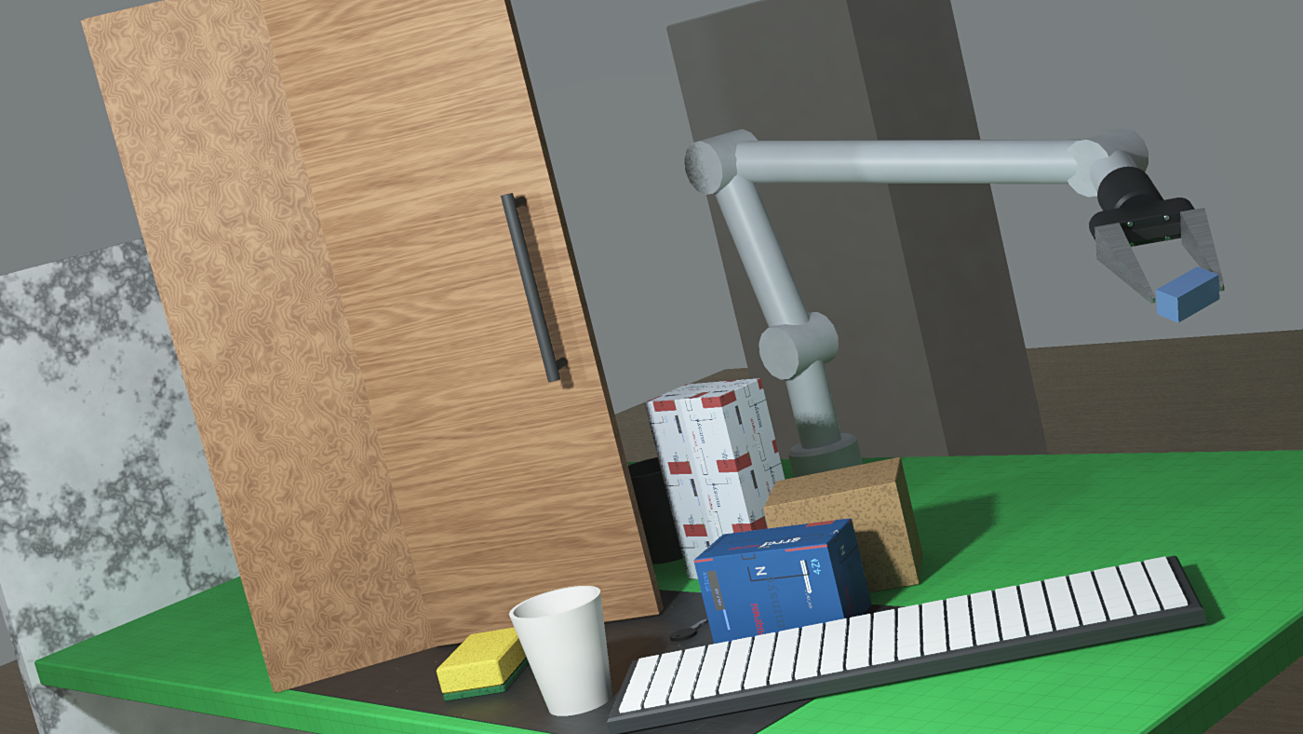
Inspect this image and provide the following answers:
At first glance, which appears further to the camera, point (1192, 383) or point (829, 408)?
point (1192, 383)

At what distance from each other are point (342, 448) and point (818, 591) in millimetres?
479

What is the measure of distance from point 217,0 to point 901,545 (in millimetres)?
755

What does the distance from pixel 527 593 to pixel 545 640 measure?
256 millimetres

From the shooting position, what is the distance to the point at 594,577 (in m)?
1.671

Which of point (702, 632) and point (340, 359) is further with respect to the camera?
point (340, 359)

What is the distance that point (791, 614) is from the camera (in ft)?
4.930

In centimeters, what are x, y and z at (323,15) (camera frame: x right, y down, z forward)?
(-28.4, -30.4, 162.9)

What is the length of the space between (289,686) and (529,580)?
0.803 feet

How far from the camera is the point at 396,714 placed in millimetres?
1573

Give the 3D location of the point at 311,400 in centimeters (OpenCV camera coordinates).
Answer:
(-30.7, 3.1, 169.9)

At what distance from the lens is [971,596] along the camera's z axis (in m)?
1.450

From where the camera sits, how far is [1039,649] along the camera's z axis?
1333mm

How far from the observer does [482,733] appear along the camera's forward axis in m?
1.476

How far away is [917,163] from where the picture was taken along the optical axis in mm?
1934

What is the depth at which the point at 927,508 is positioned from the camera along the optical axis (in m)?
1.805

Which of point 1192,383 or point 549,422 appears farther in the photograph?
point 1192,383
